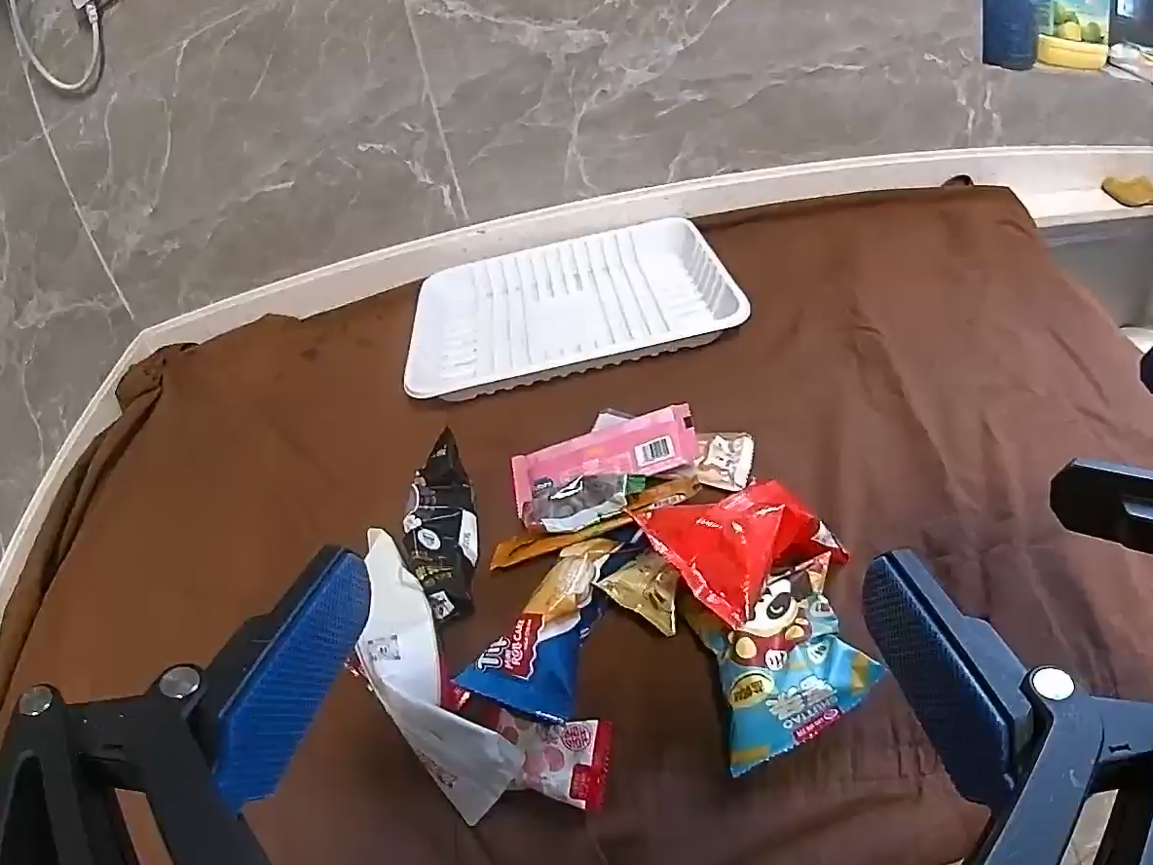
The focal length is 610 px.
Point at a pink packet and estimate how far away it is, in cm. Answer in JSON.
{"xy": [657, 441], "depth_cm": 38.6}
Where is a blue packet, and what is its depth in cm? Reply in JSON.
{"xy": [787, 670], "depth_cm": 24.8}
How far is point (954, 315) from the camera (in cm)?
47.6
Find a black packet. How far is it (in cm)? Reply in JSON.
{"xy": [440, 507], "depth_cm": 37.6}
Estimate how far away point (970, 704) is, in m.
0.07
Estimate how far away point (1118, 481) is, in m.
0.11
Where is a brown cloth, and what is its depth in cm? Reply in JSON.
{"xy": [916, 367], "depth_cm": 43.6}
